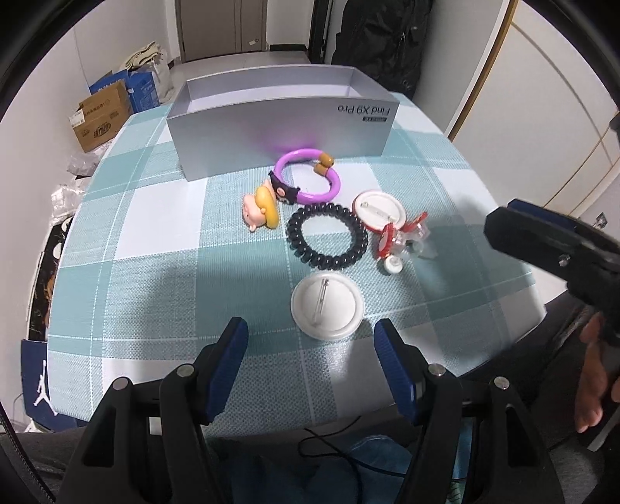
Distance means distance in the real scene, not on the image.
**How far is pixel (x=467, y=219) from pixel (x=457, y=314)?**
3.8 inches

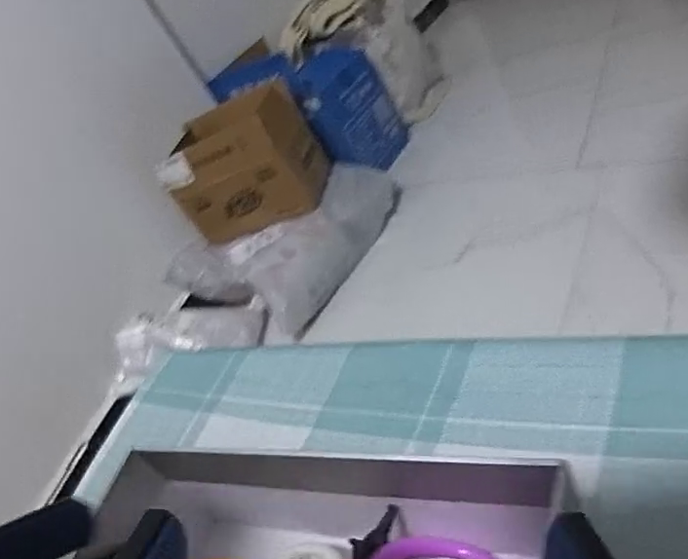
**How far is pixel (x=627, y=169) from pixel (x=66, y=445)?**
45.4 inches

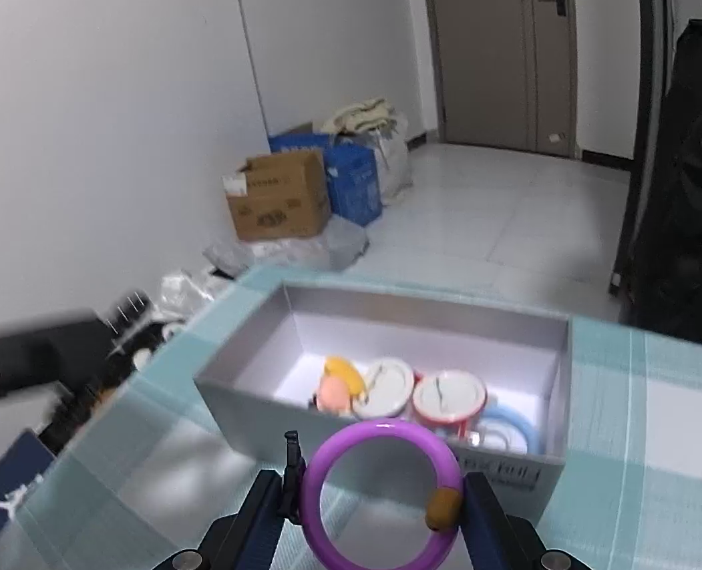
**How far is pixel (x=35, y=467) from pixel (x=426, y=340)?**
33.3 inches

